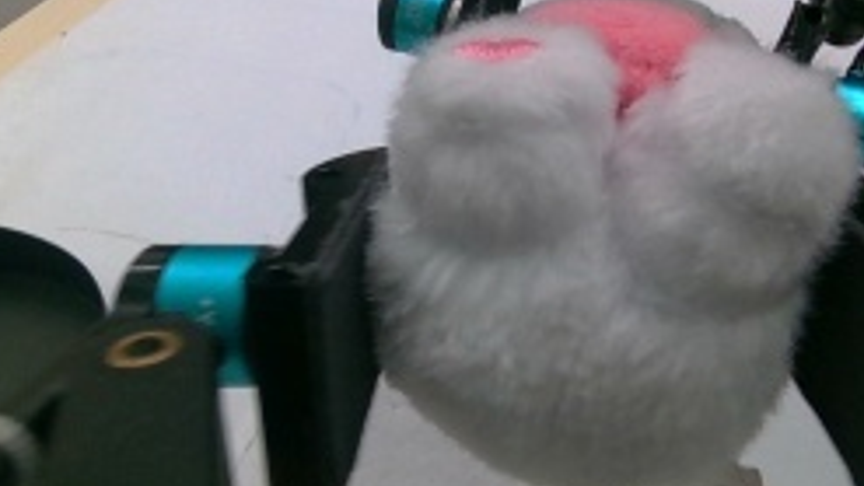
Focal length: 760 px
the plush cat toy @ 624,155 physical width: 5 cm
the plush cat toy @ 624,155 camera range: 8 cm
